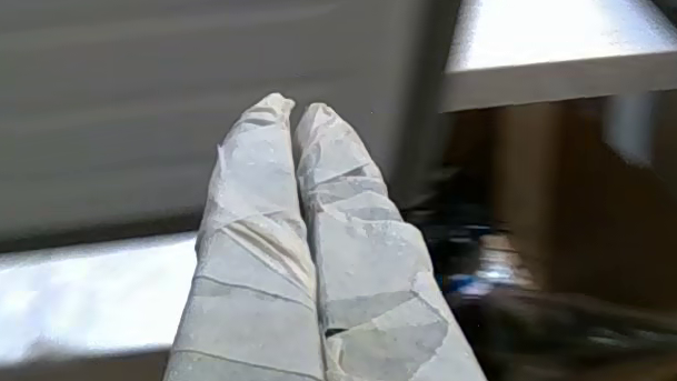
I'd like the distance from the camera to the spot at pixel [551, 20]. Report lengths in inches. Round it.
24 inches
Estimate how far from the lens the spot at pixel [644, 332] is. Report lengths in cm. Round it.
119 centimetres
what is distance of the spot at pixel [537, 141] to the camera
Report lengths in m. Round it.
1.45 metres
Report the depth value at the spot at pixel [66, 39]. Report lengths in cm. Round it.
38 centimetres
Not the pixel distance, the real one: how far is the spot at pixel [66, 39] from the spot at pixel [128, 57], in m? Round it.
0.04 metres
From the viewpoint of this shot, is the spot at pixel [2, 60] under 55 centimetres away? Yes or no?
yes
